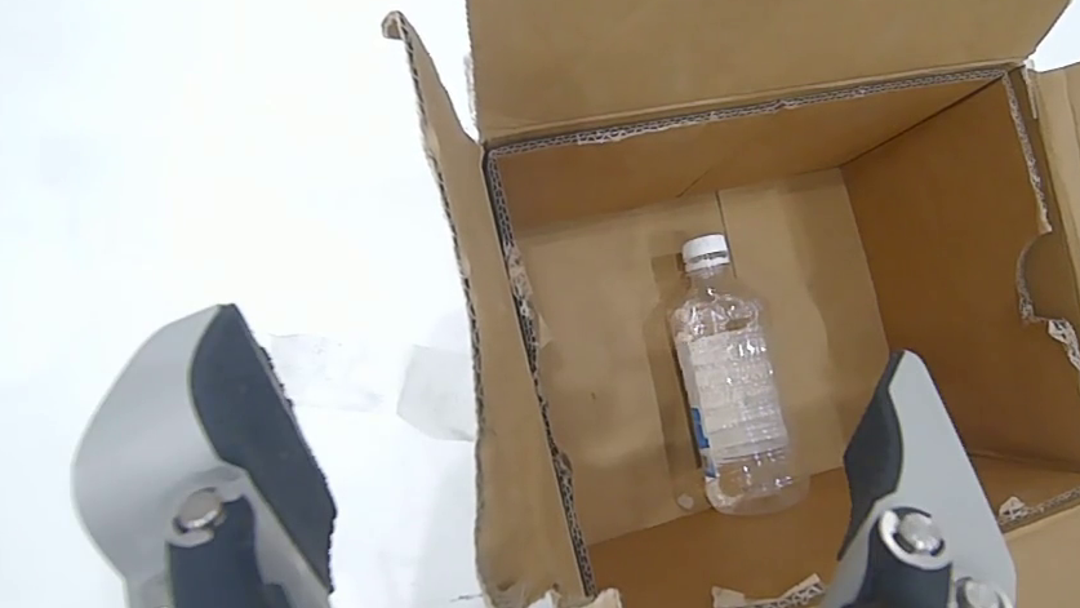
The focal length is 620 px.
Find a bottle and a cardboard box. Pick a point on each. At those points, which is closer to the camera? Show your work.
Bottle: pixel (742, 442), depth ≈ 39.9 cm
Cardboard box: pixel (770, 25), depth ≈ 25.8 cm
Comparison: 25.8 < 39.9
Closer: cardboard box
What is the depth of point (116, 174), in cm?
37.9
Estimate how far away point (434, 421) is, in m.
0.408
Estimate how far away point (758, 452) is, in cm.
40.0
